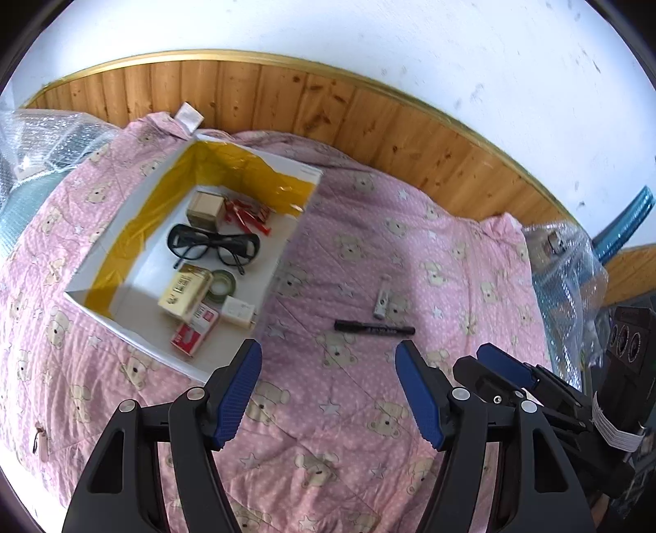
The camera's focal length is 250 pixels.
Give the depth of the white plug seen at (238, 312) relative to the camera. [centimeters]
31.3 centimeters
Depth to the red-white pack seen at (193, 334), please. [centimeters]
28.5 centimeters
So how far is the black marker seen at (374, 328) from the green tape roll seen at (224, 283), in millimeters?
232 millimeters
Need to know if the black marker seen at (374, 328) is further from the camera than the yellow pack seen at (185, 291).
yes
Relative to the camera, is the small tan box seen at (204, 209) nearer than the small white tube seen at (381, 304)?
yes
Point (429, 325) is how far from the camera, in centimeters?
41.2 centimeters
